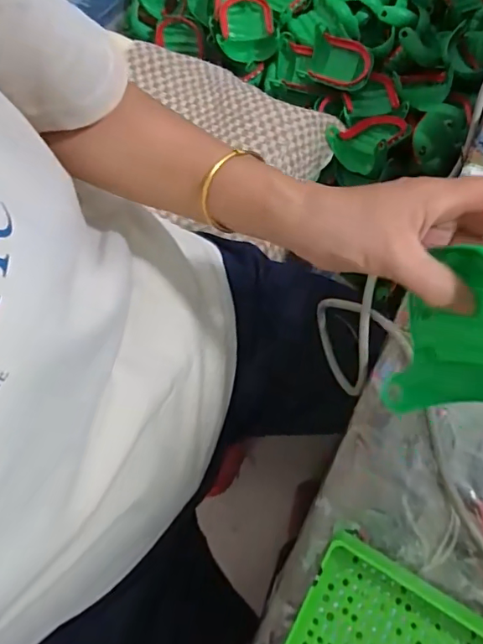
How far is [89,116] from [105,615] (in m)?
0.449

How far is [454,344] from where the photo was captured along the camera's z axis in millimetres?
283

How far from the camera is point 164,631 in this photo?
555 millimetres

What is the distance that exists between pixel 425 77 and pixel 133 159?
508 millimetres

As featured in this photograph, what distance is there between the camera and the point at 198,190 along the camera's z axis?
33.2 cm

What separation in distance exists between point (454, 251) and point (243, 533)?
96.1cm

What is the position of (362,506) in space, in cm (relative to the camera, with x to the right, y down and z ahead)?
(9.1, 12.3, 37.3)

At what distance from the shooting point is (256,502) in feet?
3.755

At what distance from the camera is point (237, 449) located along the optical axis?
1.080m

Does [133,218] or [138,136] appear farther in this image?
[133,218]

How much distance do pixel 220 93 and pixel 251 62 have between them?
14.1cm

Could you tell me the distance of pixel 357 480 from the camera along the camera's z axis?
0.376 m

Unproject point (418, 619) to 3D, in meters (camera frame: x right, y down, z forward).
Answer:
(0.120, 0.182, 0.350)

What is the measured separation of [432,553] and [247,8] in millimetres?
711

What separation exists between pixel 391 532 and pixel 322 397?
17.9 cm

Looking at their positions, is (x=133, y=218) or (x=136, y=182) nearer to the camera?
(x=136, y=182)

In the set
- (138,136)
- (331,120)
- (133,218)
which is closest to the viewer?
(138,136)

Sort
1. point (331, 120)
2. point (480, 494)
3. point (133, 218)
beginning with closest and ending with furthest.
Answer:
point (480, 494)
point (133, 218)
point (331, 120)

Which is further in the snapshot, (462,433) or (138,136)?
(462,433)

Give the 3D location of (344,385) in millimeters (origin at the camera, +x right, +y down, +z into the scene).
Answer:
(96, 51, 452)

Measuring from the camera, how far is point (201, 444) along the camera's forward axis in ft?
1.506

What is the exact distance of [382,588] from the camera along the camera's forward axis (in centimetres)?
35.8

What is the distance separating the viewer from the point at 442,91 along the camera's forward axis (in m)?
0.598
